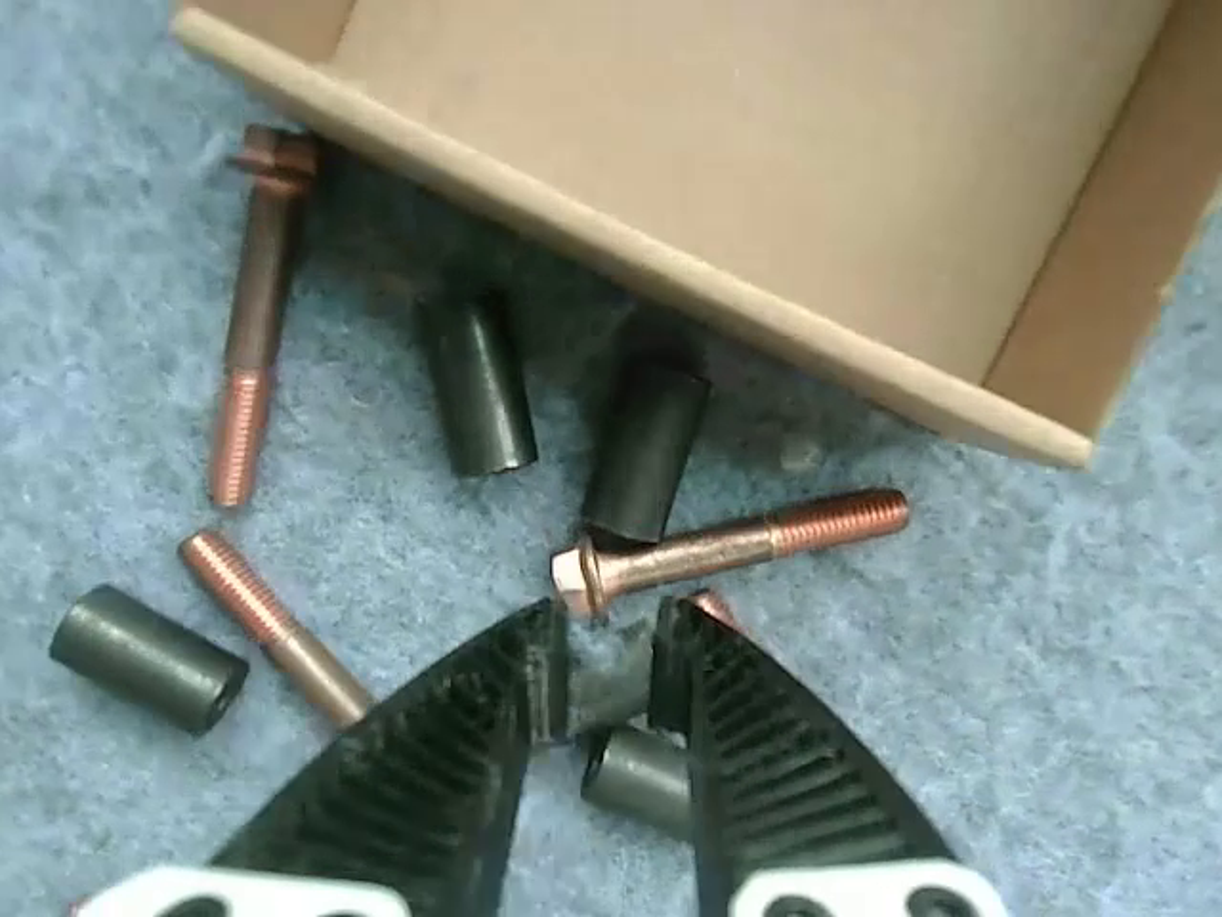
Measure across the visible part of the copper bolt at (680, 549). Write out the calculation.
Physical span ≈ 7.2 cm
Edges: (556, 585), (893, 490)
Span in pixels = √((893 - 556)² + (585 - 490)²) = 350 px
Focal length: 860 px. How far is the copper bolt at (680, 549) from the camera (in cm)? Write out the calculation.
Distance = focal length × physical span / span in pixels = 860 × 7.2 / 350 = 17.7 cm
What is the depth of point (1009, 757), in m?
0.190
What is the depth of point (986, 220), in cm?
17.5
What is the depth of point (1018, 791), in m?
0.191
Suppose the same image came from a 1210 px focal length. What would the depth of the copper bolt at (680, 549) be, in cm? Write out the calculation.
Distance = focal length × physical span / span in pixels = 1210 × 7.2 / 350 = 24.9 cm
